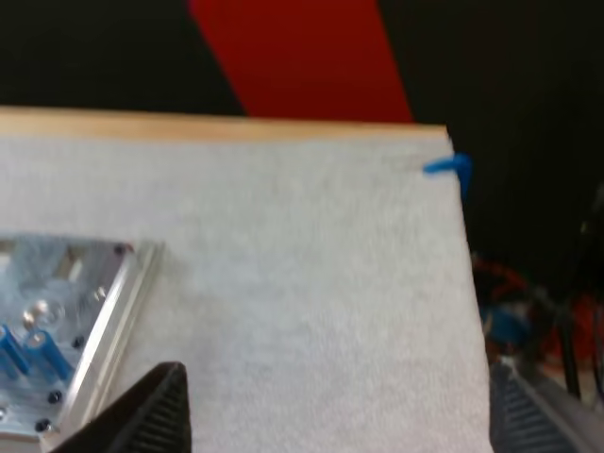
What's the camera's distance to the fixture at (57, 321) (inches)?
18.5 inches
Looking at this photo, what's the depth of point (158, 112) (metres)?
1.066 metres
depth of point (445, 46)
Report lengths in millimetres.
942 millimetres
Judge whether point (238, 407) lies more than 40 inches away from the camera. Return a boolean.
False
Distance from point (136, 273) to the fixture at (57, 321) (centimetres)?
8.1 centimetres
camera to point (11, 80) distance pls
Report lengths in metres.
1.024 metres
